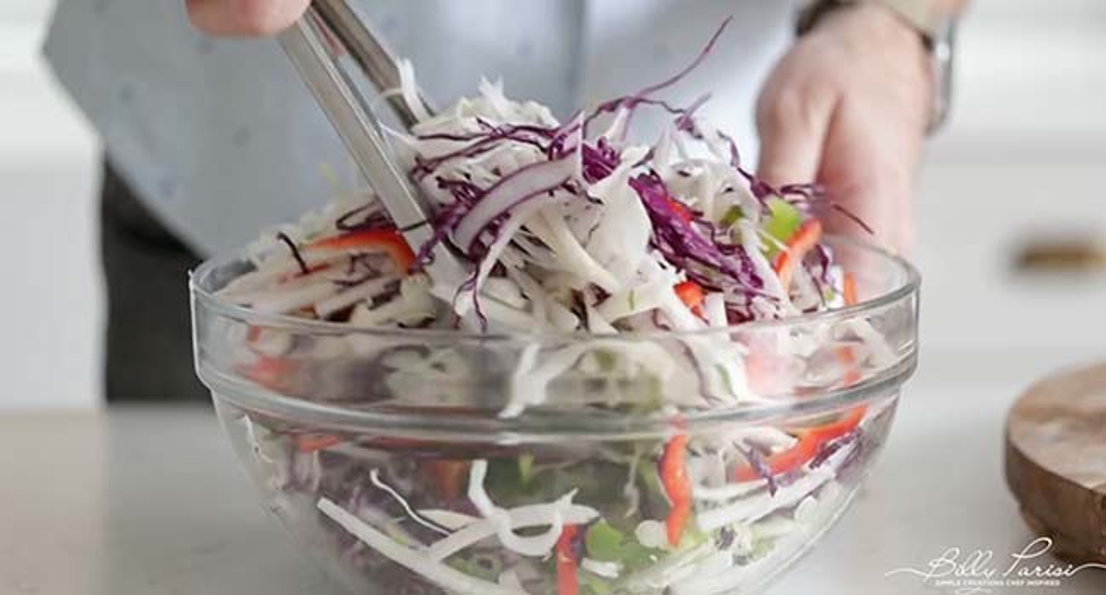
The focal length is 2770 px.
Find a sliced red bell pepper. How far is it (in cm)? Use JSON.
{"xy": [803, 446], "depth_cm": 93.3}
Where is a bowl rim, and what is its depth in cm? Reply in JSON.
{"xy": [552, 337], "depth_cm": 88.6}
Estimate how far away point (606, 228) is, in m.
0.926
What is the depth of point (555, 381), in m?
0.888
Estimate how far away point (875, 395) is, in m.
0.950
